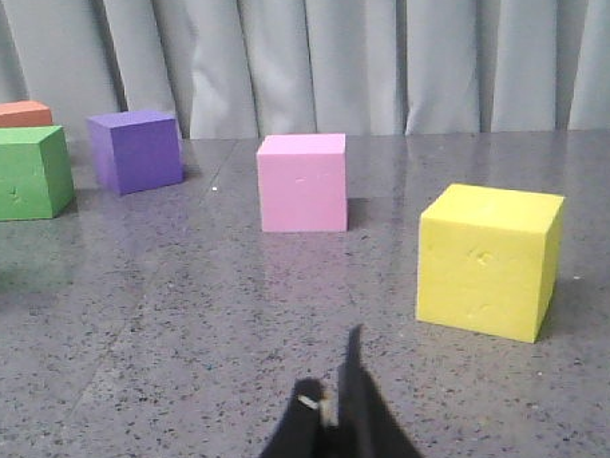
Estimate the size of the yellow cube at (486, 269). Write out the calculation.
True size ≈ 8.2 cm
Endpoints: (479, 333), (495, 188)
Apparent size = √((495 - 479)² + (333 - 188)²) = 146 px
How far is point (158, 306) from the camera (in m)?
0.378
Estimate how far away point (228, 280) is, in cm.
40.8
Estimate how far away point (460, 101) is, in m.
0.755
